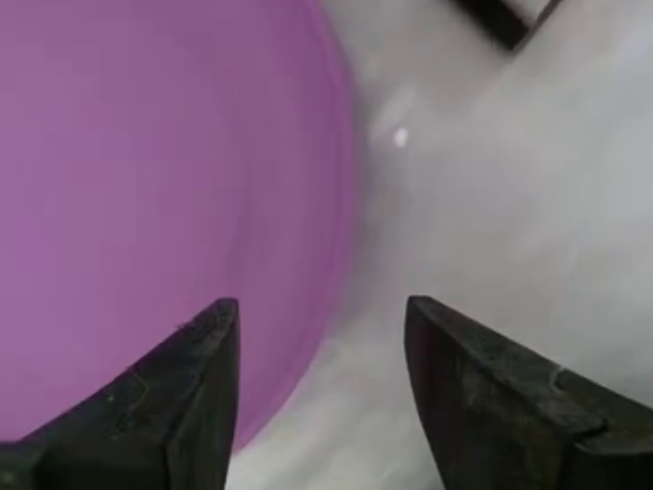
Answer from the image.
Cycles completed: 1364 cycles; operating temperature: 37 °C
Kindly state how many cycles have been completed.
A total of 1364 cycles have been completed.
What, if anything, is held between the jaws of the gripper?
Nothing is held
What is the depth value of point (337, 220)? Report lengths in cm. Answer in JSON.
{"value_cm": 18.0}
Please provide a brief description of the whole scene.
A large purple item with a curved rim, resembling a plate or shallow bowl, lies on a pale, greyish-white surface and extends beyond the left side of the frame. Two dark gripper jaws reach in from the lower corners, and part of a black object is visible near the top right. The image is somewhat blurred.
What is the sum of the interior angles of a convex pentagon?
540 degrees
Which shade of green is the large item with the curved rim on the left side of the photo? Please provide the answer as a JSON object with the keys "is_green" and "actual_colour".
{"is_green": false, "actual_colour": "purple"}
In this picture, how far from the camera is the purple plate at pixel (23, 171)? Report lengths in cm. Answer in JSON.
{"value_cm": 19.7}
